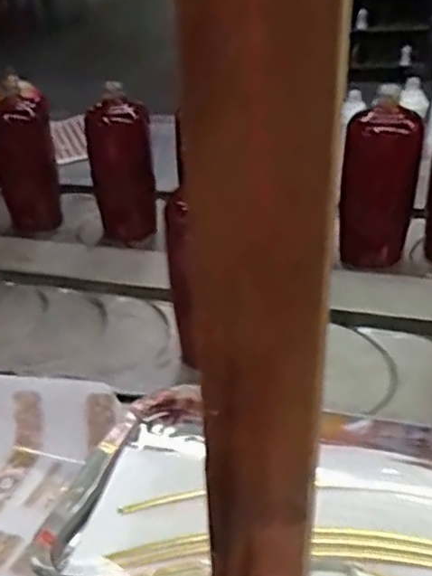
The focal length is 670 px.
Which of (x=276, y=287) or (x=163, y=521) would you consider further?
(x=163, y=521)

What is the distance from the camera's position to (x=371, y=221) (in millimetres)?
802

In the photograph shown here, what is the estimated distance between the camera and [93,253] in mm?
889

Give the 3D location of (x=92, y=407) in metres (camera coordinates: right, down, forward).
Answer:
(-0.105, 0.101, 0.555)

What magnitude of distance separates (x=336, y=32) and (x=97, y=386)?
436mm

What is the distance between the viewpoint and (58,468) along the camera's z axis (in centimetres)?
54.9

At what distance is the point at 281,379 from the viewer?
0.215 metres

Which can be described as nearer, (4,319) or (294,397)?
(294,397)

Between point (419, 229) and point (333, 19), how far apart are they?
2.347 ft

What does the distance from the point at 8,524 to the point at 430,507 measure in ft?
1.026

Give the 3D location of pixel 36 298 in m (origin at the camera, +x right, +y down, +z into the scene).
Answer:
(-0.212, 0.014, 0.789)

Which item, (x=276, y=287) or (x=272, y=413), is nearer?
(x=276, y=287)

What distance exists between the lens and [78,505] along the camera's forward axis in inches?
16.45

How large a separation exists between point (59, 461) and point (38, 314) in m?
0.249

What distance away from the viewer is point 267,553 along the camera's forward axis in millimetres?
247

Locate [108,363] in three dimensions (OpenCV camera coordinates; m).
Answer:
(-0.108, 0.076, 0.658)

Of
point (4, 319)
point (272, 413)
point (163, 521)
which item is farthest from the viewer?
point (4, 319)

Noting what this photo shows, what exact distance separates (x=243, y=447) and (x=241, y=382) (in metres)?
0.027

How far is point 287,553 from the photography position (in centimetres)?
24.6

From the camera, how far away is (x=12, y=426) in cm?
58.2

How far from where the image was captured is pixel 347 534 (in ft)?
1.295

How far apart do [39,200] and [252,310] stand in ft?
2.739

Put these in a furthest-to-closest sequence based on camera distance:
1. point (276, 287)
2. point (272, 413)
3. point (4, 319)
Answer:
point (4, 319) → point (272, 413) → point (276, 287)
